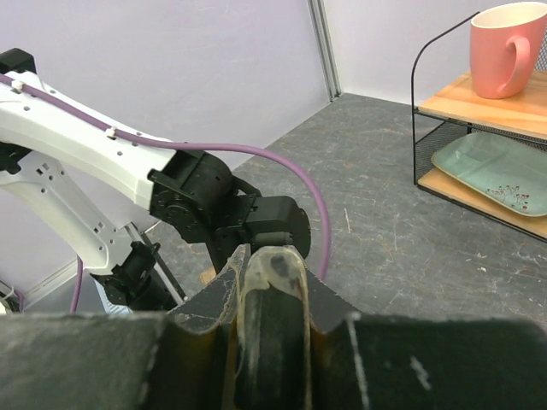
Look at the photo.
Operator: Tell me which of pixel <119, 162> and pixel <392, 222> is more distant from the lens. Reply in plain English.
Robot: Comparing how far pixel <119, 162> and pixel <392, 222> are from the camera, the farther is pixel <392, 222>.
Operator: Tell me which of pixel <111, 218> and pixel <99, 48> is more distant from the lens. Reply in plain English.
Robot: Comparing how far pixel <111, 218> and pixel <99, 48> are from the camera, the farther is pixel <111, 218>.
Operator: Tell me which of pixel <281, 127> and pixel <142, 61> is more distant from the lens. Reply in plain English.
Robot: Comparing how far pixel <281, 127> and pixel <142, 61> are from the camera, the farther is pixel <281, 127>.
Operator: Could you estimate how far pixel <146, 196> is from the camera? Reply in plain English.
Robot: The camera depth at pixel <146, 196> is 33.7 centimetres.
